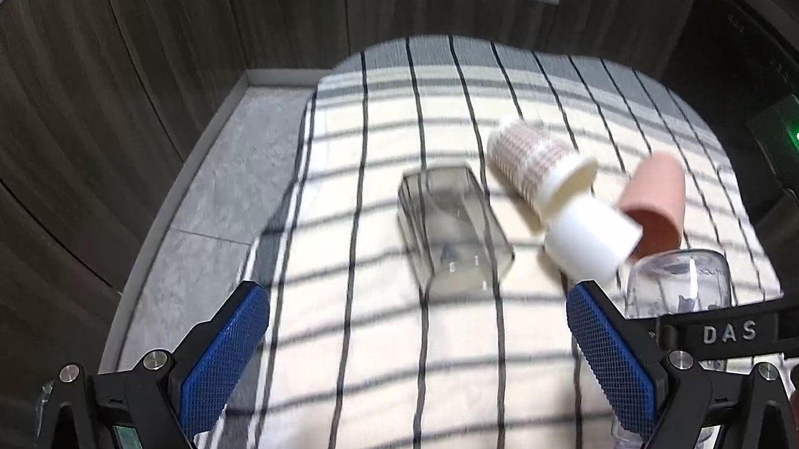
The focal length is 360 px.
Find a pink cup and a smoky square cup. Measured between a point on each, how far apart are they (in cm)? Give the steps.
Pink cup: pixel (658, 203), depth ≈ 25.2 cm
Smoky square cup: pixel (452, 235), depth ≈ 24.6 cm
Gap across the image ≈ 17.6 cm
Depth gap = 25.2 - 24.6 = 0.6 cm
Straight-line distance = sqrt(gap across the image^2 + depth gap^2) = sqrt(17.6^2 + 0.6^2) = 17.6 cm
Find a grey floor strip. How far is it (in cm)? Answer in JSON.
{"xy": [216, 206], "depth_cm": 88.1}
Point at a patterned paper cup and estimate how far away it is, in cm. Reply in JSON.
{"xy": [534, 159], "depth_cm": 29.9}
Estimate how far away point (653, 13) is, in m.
0.809
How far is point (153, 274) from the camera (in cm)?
73.1
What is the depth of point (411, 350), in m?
0.244
